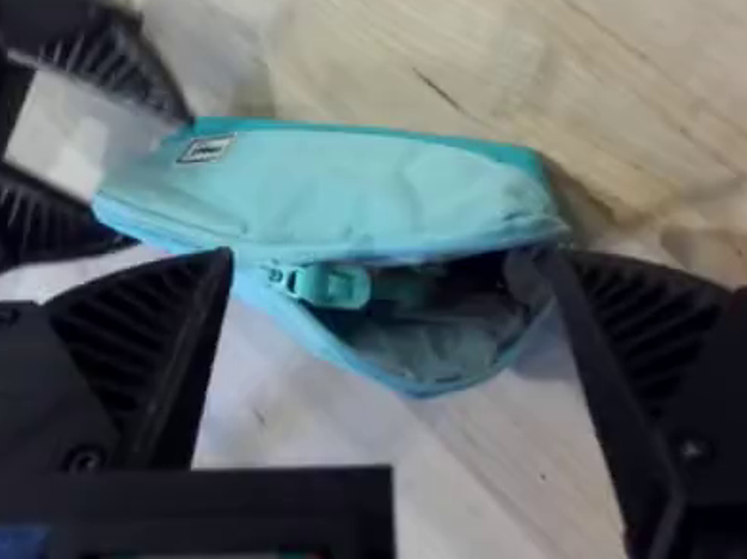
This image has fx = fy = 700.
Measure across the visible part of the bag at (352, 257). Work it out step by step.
True size ≈ 18.7 cm
Endpoints: (117, 230), (535, 278)
Size in pixels = √((535 − 117)² + (278 − 230)²) = 421 px
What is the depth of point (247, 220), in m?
0.29
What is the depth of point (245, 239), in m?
0.28
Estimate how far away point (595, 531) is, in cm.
30.5
